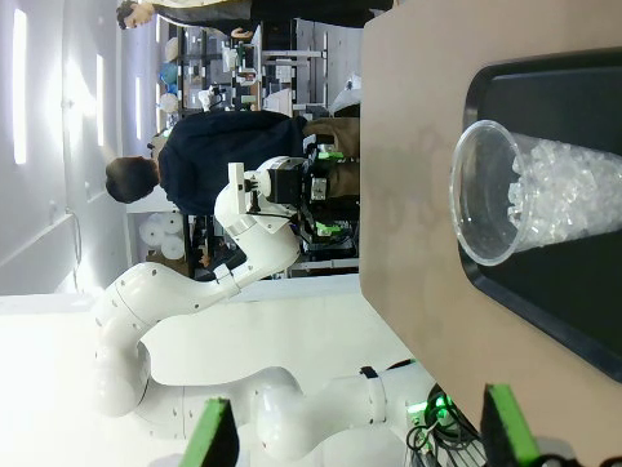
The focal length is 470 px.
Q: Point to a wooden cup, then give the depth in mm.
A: There isn't a wooden cup in this view.
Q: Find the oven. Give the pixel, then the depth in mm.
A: I can't see the oven here.
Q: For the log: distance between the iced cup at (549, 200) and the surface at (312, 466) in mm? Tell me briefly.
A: The distance from the iced cup at (549, 200) to the surface at (312, 466) is 2245 mm.
